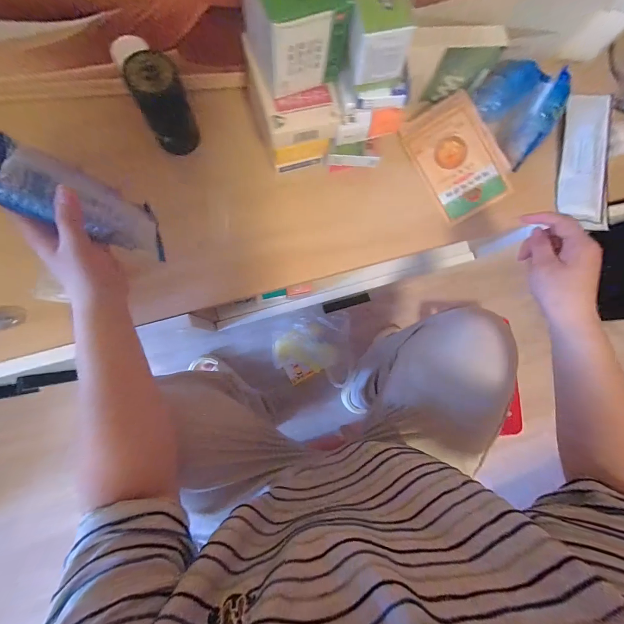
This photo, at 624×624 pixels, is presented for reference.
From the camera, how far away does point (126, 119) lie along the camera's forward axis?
0.541m

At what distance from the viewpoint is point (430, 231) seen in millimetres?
479

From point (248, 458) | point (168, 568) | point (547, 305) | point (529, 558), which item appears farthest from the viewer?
point (248, 458)

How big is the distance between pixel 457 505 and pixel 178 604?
0.266 m

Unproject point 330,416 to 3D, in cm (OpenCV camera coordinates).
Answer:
(5.4, 30.5, 86.7)

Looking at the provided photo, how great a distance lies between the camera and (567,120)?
49.7 centimetres

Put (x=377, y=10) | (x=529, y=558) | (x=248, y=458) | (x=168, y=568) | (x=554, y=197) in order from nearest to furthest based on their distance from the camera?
(x=529, y=558) → (x=168, y=568) → (x=377, y=10) → (x=248, y=458) → (x=554, y=197)

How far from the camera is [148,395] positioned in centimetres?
35.6

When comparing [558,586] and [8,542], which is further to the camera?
[8,542]

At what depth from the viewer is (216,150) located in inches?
17.56

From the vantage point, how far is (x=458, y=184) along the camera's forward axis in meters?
0.463

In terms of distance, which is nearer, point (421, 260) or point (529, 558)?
point (529, 558)

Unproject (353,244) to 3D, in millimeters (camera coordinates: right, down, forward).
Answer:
(72, -115, 507)

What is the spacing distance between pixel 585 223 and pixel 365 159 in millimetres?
382

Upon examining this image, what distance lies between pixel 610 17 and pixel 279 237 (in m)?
0.591

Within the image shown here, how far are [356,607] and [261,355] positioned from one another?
0.718 metres

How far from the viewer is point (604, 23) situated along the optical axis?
0.447 metres

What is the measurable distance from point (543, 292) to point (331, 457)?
359 mm

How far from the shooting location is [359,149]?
1.351 ft

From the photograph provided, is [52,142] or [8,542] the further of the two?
[8,542]

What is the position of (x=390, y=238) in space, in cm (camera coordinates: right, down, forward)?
(13.1, -12.4, 49.6)

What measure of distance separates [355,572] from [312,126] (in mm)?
470

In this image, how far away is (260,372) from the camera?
0.941 m
